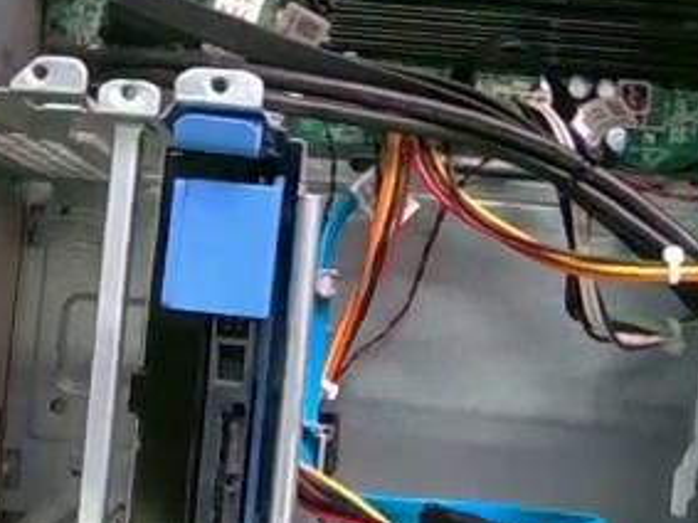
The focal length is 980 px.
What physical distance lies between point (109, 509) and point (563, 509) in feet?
0.667

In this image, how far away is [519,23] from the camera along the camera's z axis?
337 mm

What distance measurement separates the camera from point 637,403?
35.6 centimetres

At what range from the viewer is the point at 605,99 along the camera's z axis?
32.6cm

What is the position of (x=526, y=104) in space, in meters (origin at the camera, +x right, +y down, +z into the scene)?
(0.054, -0.048, 0.312)

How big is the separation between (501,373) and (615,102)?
0.100m

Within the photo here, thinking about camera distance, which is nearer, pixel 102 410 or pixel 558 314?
pixel 102 410

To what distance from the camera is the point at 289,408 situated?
0.667ft

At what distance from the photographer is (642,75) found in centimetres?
34.1

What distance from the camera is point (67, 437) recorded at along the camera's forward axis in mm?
340

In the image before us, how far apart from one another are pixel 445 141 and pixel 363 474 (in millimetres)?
133

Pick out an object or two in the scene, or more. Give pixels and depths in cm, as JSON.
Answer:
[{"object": "disk", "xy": [201, 479], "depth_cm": 19.4}]

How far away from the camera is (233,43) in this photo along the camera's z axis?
0.266 meters

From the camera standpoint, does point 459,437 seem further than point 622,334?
Yes

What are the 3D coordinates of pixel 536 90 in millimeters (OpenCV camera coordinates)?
(60, -55, 326)

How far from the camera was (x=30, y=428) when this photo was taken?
0.338m

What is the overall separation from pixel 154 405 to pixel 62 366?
161 mm

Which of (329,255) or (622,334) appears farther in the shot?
(622,334)
